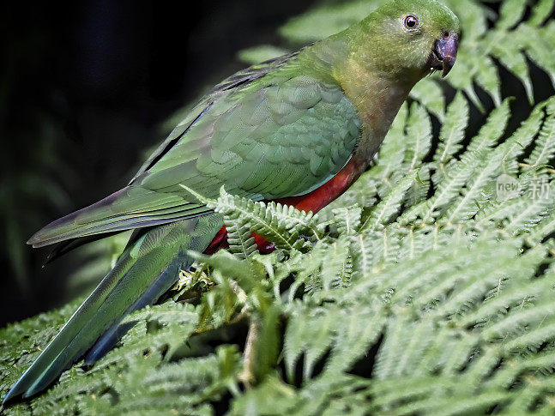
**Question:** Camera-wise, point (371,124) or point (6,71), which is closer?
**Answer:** Point (371,124), by the look of it.

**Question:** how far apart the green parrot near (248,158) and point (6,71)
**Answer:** The distance is about 37.1 cm.

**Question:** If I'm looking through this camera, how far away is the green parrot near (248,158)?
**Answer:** Looks like 57.7 cm.

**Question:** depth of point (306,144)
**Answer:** I'd say 59.2 cm.

